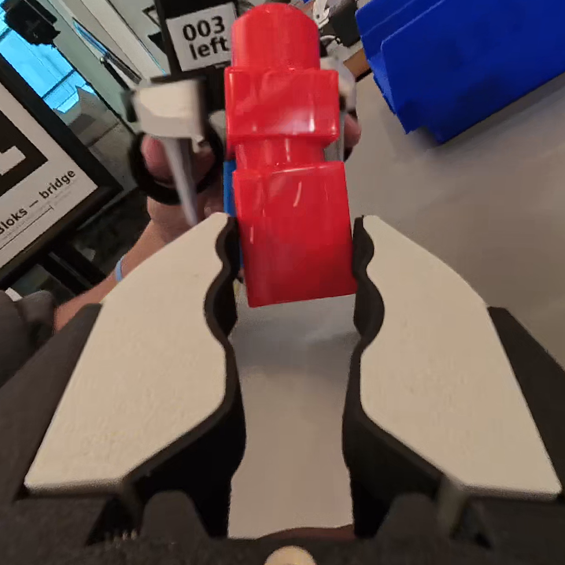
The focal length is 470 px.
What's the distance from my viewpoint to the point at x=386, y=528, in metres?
roughly 0.059 metres
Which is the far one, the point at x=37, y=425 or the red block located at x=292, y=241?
the red block located at x=292, y=241
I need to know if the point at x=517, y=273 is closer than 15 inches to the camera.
yep
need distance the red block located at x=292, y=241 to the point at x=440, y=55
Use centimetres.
roughly 28.8 centimetres
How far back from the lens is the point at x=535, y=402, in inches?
roughly 2.9 inches
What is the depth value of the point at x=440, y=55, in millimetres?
roughly 337 millimetres
